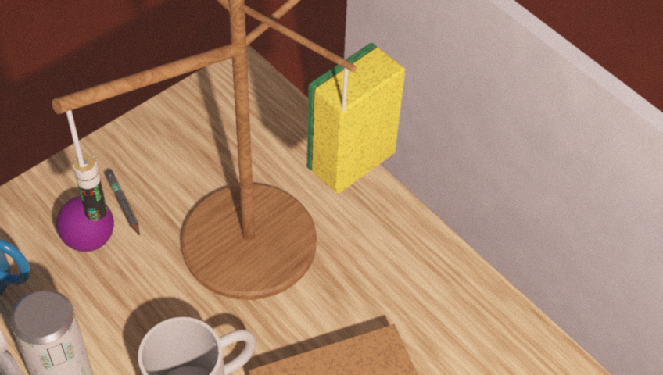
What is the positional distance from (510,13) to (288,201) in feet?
1.008

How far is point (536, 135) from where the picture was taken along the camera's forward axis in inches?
50.43

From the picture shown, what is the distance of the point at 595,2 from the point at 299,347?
162.3 cm

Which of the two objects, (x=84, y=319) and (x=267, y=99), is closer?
(x=84, y=319)

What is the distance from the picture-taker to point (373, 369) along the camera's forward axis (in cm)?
103.8

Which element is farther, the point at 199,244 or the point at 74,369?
the point at 199,244

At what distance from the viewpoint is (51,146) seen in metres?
2.218

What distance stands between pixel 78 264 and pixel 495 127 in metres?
0.507

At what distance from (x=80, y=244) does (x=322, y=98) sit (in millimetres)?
368

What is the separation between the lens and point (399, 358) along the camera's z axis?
1.046m

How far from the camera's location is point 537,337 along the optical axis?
111.3cm

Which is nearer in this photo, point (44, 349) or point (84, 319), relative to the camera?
point (44, 349)

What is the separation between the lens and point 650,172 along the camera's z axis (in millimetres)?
1160

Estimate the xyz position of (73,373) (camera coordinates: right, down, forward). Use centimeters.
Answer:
(-22.8, 16.4, 100.5)

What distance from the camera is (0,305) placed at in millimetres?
1118

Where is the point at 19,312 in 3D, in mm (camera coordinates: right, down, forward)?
(-263, 105, 961)

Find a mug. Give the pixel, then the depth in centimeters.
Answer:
[191,349], 105.3 centimeters

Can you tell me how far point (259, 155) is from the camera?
4.062ft

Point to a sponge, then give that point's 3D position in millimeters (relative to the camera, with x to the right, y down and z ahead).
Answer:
(361, 121), at (24, -52, 894)
